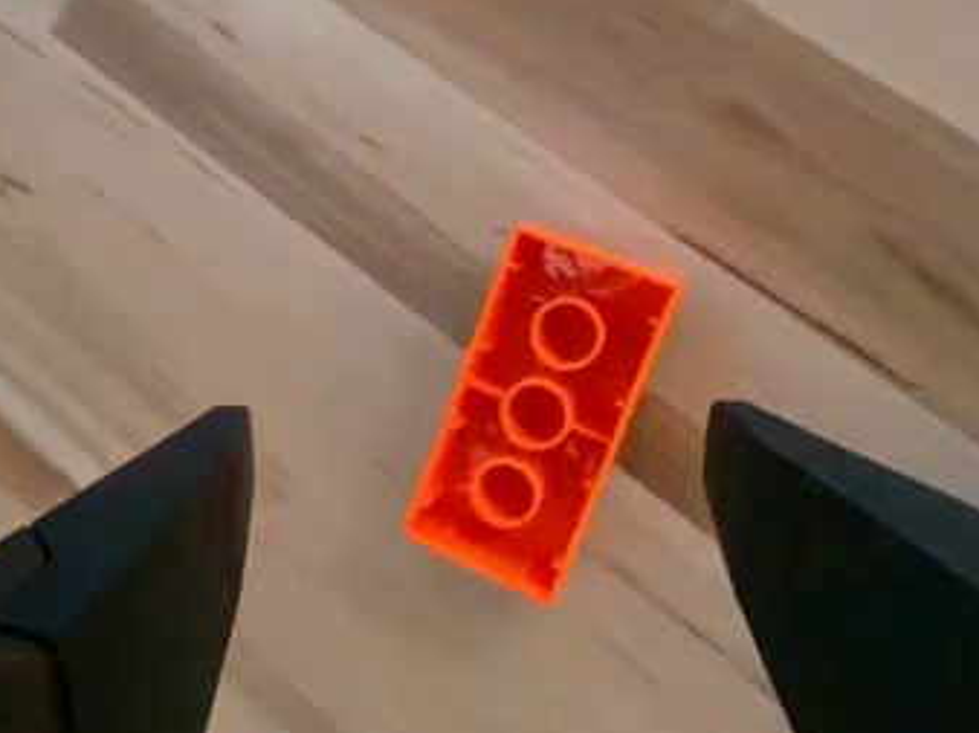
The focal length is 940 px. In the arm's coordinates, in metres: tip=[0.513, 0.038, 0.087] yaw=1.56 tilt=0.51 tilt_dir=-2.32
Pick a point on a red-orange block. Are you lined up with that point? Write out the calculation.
Red-orange block: pixel (543, 415)
Spot straight below the gripper: (598, 375)
Offset right in the image ≈ -0.010 m
Offset up in the image ≈ -0.008 m
Image right, in the arm's axes = (cos(yaw), sin(yaw)) = (cos(1.56), sin(1.56)) = (0.011, 1.000)
Image up, in the arm's axes = (-sin(yaw), cos(yaw)) = (-1.000, 0.011)
Move = offset right * image right + offset up * image up = -0.010 * (0.011, 1.000) + (-0.008) * (-1.000, 0.011) = (0.008, -0.010) m
New position = tip + move = (0.513, 0.038) + (0.008, -0.010) = (0.521, 0.028) m
Length of the move = sqrt(0.008^2 + (-0.010)^2) = 0.013 m
Lined up (within 0.02 m)? 0.013 < 0.02, so yes
